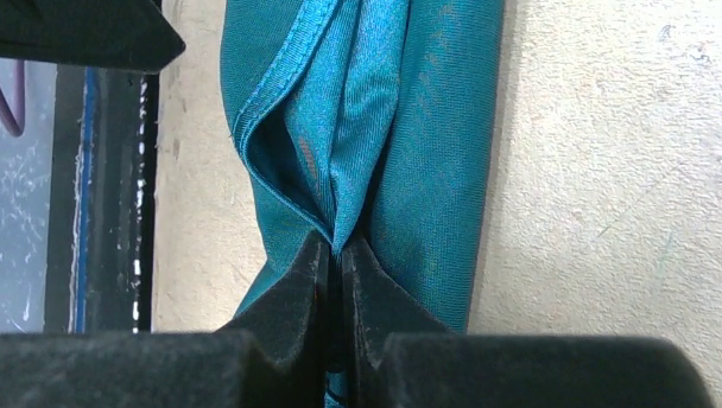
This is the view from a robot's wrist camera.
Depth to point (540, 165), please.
roughly 4.7 inches
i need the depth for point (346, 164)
roughly 5.1 inches
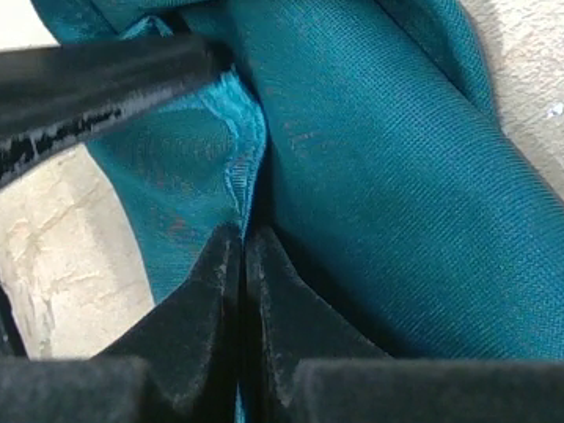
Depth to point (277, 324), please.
roughly 3.6 inches
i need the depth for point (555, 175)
roughly 4.1 inches
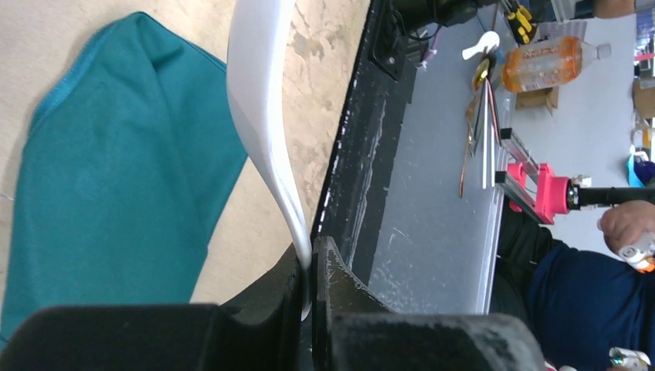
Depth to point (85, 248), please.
roughly 8.6 inches
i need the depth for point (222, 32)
roughly 12.1 inches
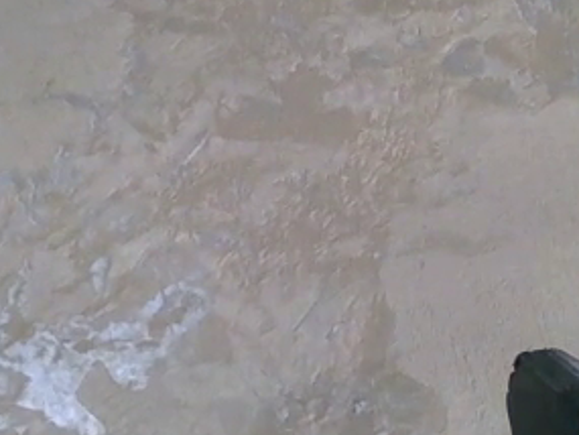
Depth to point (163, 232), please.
roughly 8.8 inches
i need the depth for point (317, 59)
roughly 9.9 inches
